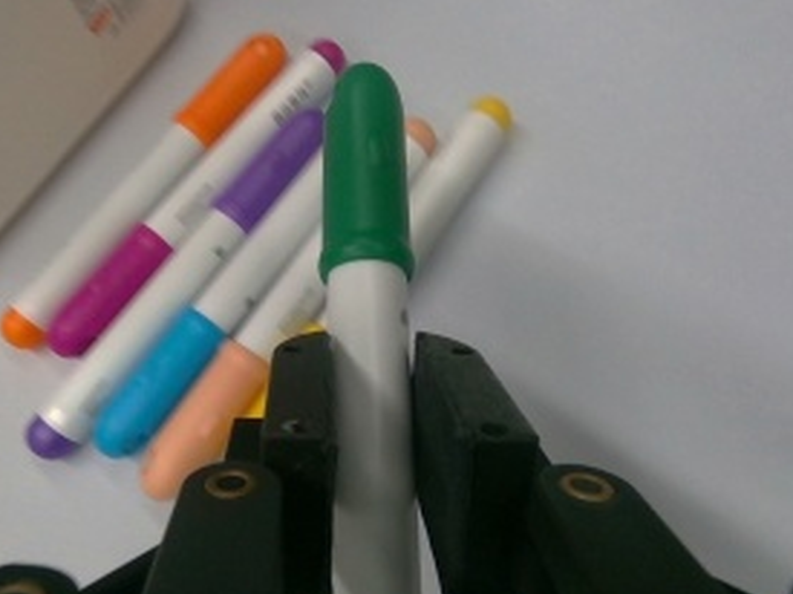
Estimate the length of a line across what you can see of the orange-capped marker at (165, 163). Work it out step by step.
True size ≈ 13.6 cm
Edge pixels: (10, 342), (275, 38)
Apparent size = √((275 - 10)² + (342 - 38)²) = 403 px
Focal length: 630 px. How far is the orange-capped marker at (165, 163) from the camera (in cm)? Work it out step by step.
Depth = focal length × true size / apparent size = 630 × 13.6 / 403 = 21.3 cm
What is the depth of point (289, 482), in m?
0.074
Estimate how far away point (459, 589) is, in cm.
7.6
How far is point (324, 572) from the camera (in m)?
0.076
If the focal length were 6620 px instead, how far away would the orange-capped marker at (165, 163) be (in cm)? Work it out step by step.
Depth = focal length × true size / apparent size = 6620 × 13.6 / 403 = 223.4 cm
